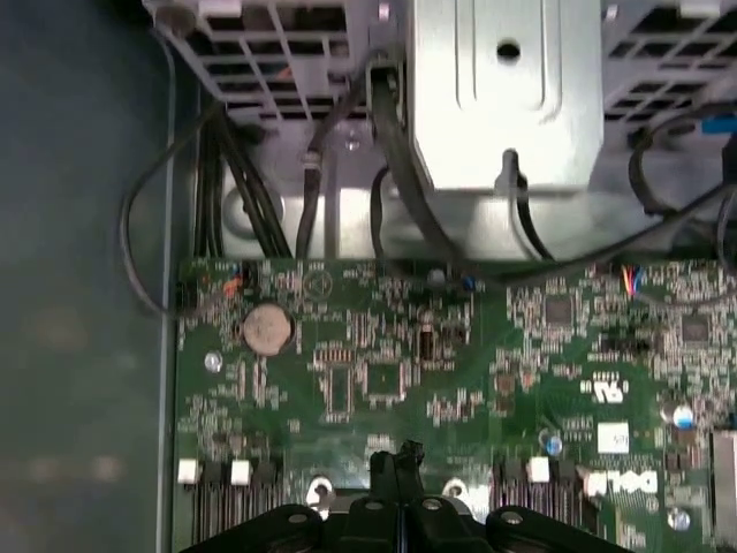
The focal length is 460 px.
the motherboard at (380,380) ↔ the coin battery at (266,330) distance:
2 inches
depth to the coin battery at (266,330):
8 inches
